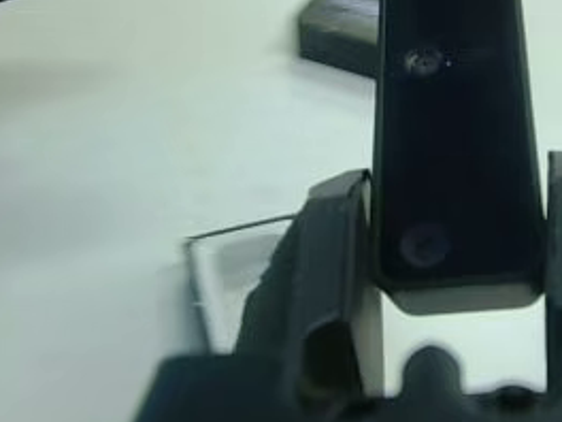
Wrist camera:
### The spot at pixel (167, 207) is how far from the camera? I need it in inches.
12.0 in.

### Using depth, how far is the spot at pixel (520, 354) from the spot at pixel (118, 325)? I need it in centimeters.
15.8 cm.

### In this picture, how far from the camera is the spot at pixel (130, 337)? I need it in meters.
0.263 m.

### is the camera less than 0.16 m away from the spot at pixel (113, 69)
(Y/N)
N.

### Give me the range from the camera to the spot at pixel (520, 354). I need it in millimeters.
243 mm.

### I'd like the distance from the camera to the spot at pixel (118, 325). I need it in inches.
10.5 in.

